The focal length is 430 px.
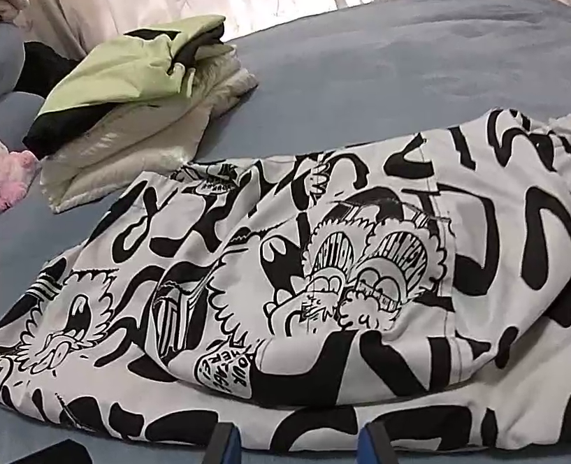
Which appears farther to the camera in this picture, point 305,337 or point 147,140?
point 147,140

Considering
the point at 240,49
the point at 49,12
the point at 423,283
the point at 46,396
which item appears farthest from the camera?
the point at 49,12

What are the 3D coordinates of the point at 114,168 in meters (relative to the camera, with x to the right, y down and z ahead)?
(-0.235, -0.096, 0.561)

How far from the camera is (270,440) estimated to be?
0.179m

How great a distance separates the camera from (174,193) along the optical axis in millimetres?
415

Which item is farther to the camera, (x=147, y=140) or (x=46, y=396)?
(x=147, y=140)

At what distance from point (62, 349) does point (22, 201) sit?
0.627 metres

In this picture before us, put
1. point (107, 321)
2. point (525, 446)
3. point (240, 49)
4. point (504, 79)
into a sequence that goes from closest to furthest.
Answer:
point (525, 446) → point (107, 321) → point (504, 79) → point (240, 49)

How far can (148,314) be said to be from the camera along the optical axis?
0.927 ft

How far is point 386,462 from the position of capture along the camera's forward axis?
0.278ft

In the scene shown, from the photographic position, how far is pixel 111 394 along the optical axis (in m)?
0.225

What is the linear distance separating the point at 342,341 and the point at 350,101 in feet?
1.407

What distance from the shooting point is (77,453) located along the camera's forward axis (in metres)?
0.174

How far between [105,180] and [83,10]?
114.7 centimetres

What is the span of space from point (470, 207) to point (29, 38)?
1.729 metres

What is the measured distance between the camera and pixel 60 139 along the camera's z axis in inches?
21.08

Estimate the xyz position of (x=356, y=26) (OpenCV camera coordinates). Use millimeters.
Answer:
(160, -495, 930)

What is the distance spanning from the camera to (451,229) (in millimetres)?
215

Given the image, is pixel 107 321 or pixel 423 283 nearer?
pixel 423 283

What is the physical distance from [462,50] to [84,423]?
710mm

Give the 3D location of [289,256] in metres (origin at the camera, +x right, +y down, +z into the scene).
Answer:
(0.003, 0.014, 0.258)

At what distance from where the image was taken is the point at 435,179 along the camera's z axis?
277 mm

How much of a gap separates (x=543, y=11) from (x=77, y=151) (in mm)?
987
